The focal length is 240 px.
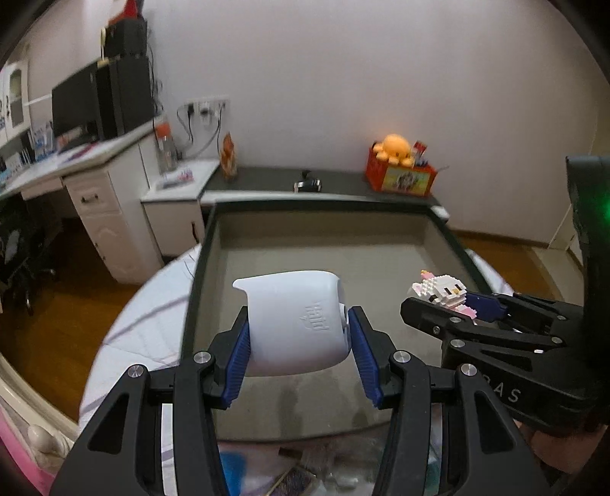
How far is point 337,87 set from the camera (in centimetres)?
91.6

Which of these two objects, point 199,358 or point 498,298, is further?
point 498,298

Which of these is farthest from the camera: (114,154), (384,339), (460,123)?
(460,123)

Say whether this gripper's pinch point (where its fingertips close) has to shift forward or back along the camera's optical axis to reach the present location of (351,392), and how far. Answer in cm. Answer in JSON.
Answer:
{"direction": "forward", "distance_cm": 3.3}

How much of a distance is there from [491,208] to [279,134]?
1647 mm

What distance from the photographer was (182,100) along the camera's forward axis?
907mm

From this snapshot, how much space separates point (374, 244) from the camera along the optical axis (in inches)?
11.71

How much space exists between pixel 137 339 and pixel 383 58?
1.31 metres

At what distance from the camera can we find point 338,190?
3.434 feet

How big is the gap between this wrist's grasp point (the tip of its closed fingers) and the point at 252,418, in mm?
98

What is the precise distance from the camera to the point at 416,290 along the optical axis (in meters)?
0.14

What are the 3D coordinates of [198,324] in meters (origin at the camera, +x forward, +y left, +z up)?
(0.165, 0.078, -0.056)

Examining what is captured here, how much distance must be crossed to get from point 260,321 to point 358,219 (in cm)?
21.7

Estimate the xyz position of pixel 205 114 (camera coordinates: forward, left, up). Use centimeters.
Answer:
(97.1, 47.0, 68.9)

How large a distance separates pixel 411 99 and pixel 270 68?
0.72 m

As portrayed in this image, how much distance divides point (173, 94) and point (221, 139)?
15.12 inches

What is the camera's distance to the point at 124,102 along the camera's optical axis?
2.110 feet

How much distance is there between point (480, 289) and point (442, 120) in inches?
50.02

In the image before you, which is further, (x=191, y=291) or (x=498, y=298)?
(x=191, y=291)

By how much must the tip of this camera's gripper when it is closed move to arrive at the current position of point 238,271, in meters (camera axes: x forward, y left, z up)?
(0.120, 0.066, 0.013)

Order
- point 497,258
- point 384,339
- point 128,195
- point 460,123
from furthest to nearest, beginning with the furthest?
point 497,258 → point 460,123 → point 128,195 → point 384,339

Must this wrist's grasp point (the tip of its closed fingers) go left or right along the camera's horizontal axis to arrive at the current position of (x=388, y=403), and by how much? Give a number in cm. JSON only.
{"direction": "right", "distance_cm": 2.9}

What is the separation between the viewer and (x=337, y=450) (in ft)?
0.40

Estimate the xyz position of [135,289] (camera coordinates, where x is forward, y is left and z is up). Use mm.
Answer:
(1023, 872, -201)

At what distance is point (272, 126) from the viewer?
1051 millimetres

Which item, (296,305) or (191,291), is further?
(191,291)

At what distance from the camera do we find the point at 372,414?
0.15 meters
